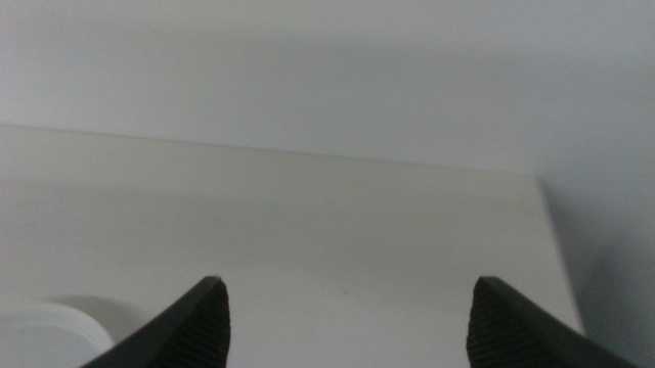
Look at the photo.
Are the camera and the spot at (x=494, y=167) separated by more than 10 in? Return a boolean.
true
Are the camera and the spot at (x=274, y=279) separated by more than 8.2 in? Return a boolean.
true
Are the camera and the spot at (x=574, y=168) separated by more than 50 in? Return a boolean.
false
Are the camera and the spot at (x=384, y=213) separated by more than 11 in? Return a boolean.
true
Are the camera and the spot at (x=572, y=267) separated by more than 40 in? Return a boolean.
false
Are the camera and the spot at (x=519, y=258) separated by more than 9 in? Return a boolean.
true
